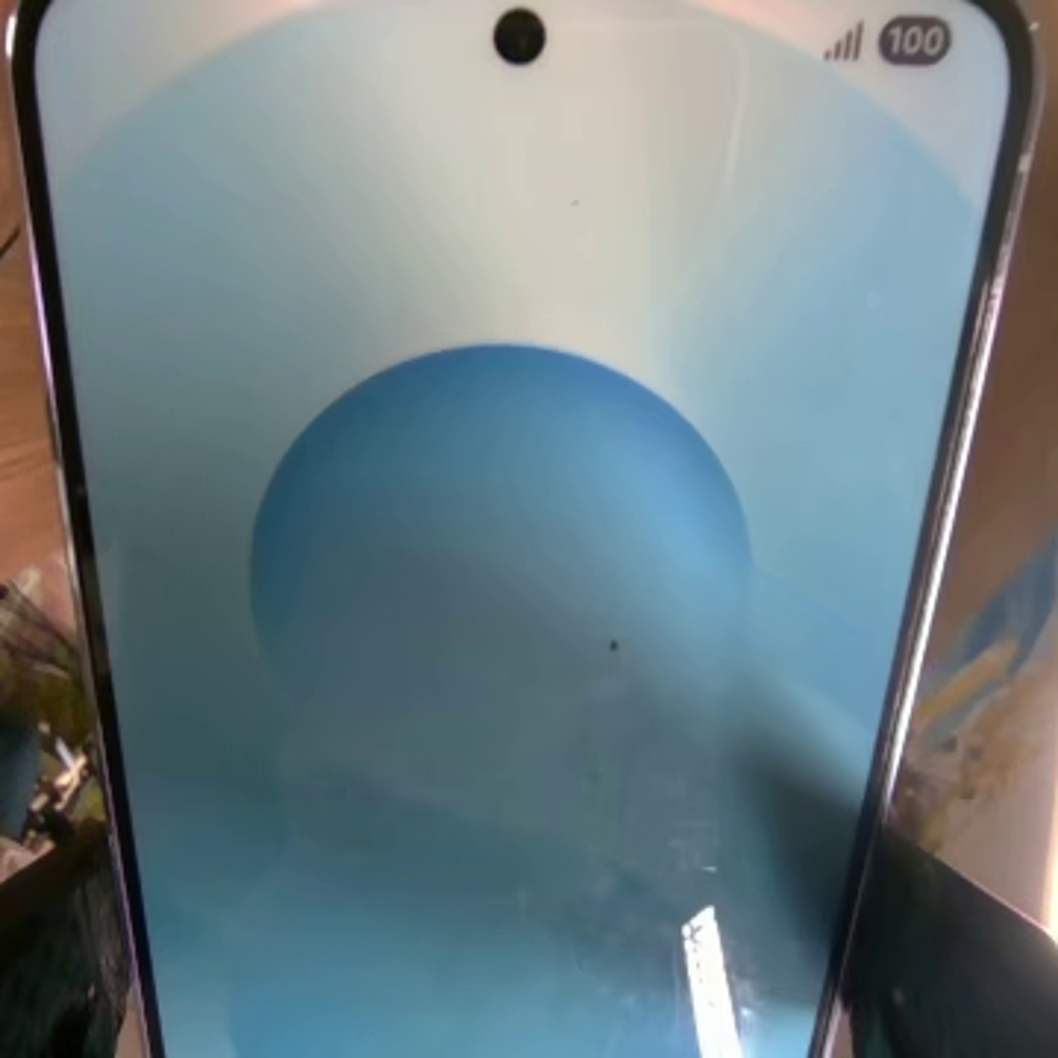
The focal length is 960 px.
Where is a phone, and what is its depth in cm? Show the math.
Position in the image: (518, 277)
Endpoints: (69, 529), (944, 529)
Span in the image = 944 - 69 = 875 px
Actual span ≈ 7.0 cm
Depth = focal length * actual span / span in the image = 960 * 7.0 / 875 = 7.7 cm
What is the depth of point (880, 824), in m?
0.085
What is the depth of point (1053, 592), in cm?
217.7
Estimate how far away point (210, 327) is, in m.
0.072
